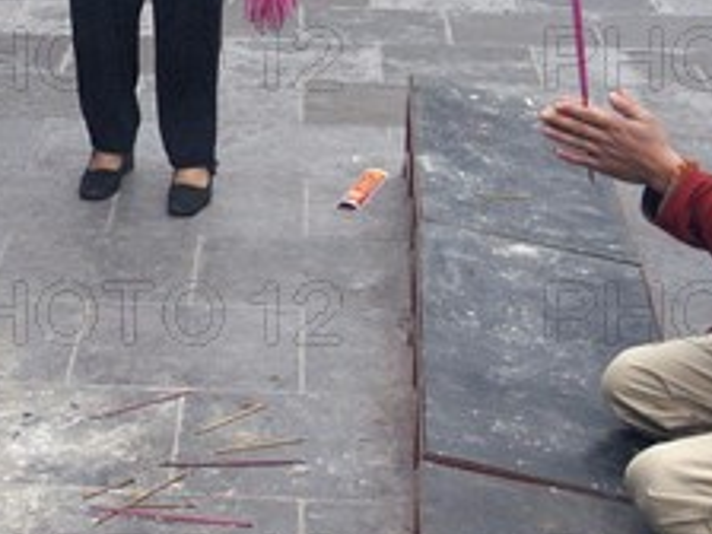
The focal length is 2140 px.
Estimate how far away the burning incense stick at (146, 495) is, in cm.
383.6
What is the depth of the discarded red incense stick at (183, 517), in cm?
376.6
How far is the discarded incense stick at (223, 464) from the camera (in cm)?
396.1
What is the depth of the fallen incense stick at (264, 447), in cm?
404.3
